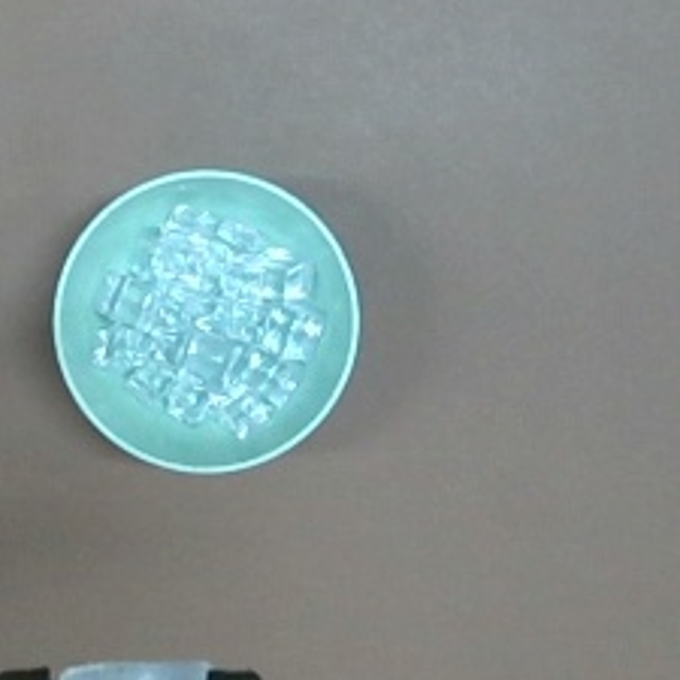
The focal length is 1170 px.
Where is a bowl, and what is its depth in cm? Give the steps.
Pixel: (119, 243)
Edge pixels: (55, 321), (358, 321)
Apparent span = 358 - 55 = 303 px
Real span ≈ 13.7 cm
Depth = focal length · real span / apparent span = 1170 · 13.7 / 303 = 52.9 cm
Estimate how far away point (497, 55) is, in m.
0.556
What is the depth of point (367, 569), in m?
0.584
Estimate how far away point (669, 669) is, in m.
0.592
